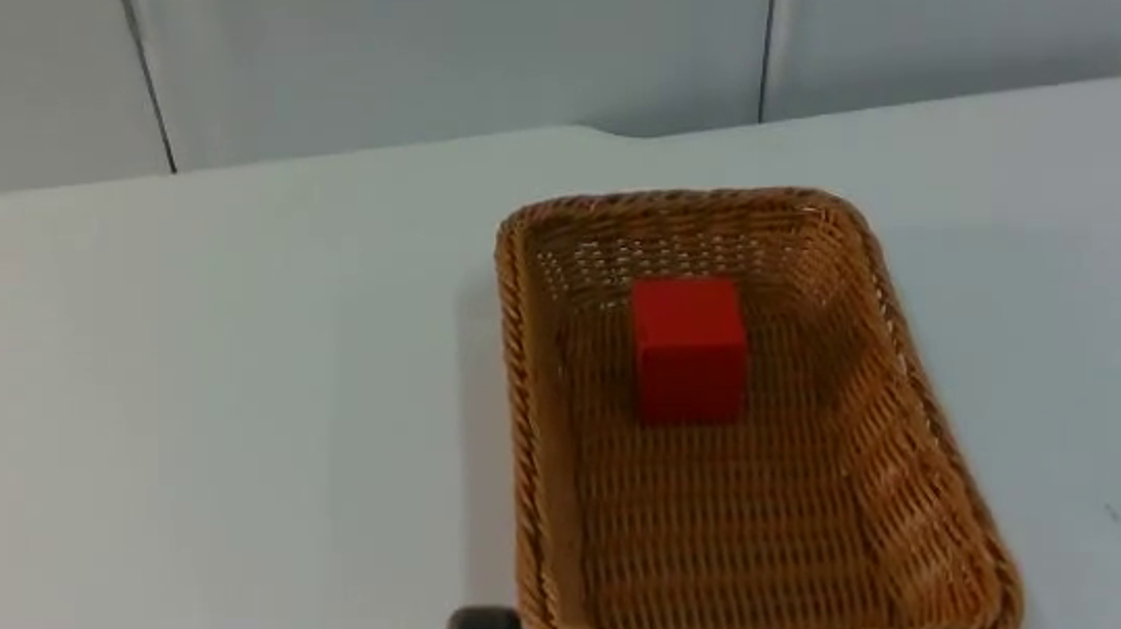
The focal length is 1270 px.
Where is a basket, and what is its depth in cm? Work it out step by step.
Pixel: (799, 546)
Endpoints: (515, 456), (945, 424)
Apparent span = √((945 − 515)² + (456 − 424)²) = 431 px
Real span ≈ 18.7 cm
Distance from the camera = focal length × real span ÷ apparent span = 1270 × 18.7 ÷ 431 = 55.1 cm
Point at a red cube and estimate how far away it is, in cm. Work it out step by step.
Pixel: (692, 350)
Endpoints: (687, 280), (693, 419)
Apparent span = √((693 − 687)² + (419 − 280)²) = 139 px
Real span ≈ 6.8 cm
Distance from the camera = focal length × real span ÷ apparent span = 1270 × 6.8 ÷ 139 = 62.1 cm
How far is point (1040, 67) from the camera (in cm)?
89.5
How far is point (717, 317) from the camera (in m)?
0.606
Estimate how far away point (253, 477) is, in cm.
63.9
